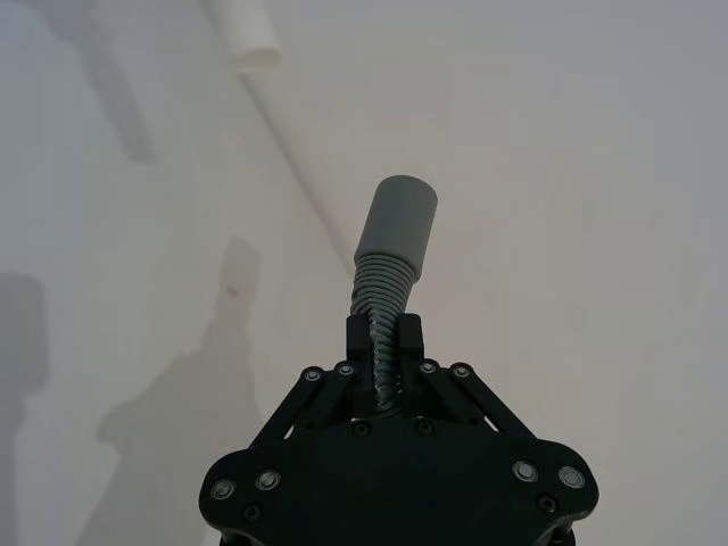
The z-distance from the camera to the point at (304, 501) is 9.5 cm.
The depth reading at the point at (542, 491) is 9.8 cm.
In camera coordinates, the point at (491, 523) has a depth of 9.1 cm.
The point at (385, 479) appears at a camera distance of 10.0 cm.
